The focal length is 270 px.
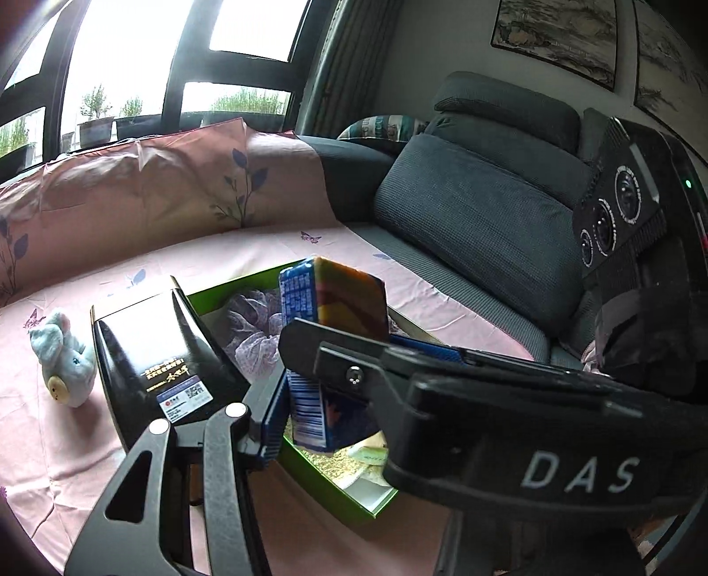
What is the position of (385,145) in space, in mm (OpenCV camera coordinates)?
(118, -551, 931)

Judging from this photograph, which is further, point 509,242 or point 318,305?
point 509,242

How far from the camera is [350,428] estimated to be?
0.300 feet

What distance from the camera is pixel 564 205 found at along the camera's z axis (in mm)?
588

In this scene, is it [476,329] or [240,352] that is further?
[476,329]

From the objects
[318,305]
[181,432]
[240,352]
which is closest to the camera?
[181,432]

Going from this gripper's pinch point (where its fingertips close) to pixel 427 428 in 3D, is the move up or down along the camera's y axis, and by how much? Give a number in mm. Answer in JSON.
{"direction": "up", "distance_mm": 17}

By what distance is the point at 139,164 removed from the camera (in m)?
0.377

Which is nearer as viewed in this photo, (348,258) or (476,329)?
(476,329)

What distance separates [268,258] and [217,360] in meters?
0.352

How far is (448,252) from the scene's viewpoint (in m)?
0.688

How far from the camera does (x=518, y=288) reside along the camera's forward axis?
1.930 ft

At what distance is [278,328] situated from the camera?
301 millimetres

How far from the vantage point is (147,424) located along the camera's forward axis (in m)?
0.097

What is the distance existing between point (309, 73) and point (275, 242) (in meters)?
1.143

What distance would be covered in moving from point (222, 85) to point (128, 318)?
1290mm

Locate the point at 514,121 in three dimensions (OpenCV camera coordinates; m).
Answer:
(0.542, -0.574, 0.671)

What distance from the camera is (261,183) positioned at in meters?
0.562

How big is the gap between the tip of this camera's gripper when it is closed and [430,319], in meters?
0.365

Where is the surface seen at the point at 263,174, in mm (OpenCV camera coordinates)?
(-210, -267, 562)

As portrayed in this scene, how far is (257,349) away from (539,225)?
0.701 meters

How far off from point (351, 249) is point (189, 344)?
0.498 meters

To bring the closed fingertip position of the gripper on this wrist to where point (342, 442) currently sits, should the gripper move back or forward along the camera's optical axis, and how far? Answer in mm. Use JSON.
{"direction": "back", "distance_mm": 43}

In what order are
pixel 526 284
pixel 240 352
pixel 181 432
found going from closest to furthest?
pixel 181 432 → pixel 240 352 → pixel 526 284

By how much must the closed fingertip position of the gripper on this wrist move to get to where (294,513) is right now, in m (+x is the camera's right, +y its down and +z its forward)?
(-0.050, 0.152, 0.036)

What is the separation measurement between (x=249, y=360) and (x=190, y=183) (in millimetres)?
434

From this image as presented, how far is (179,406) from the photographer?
0.113m
